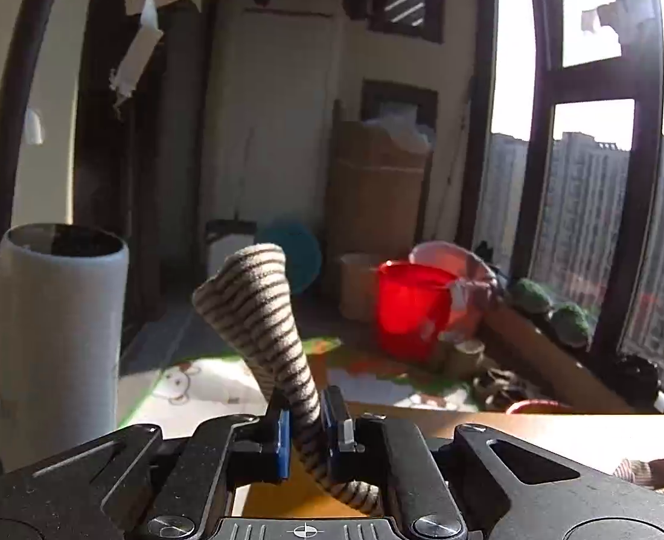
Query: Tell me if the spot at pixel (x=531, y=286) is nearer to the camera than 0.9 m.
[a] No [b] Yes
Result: [a] No
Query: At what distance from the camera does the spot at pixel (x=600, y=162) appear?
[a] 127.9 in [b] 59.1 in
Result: [b] 59.1 in
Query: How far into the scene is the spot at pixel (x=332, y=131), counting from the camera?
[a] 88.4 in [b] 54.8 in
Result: [a] 88.4 in
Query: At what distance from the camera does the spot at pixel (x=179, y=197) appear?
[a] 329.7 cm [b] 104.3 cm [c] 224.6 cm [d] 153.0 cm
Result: [c] 224.6 cm
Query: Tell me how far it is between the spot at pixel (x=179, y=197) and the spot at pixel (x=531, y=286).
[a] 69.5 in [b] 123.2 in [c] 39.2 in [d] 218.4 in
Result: [a] 69.5 in
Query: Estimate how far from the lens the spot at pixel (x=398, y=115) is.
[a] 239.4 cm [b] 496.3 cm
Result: [a] 239.4 cm
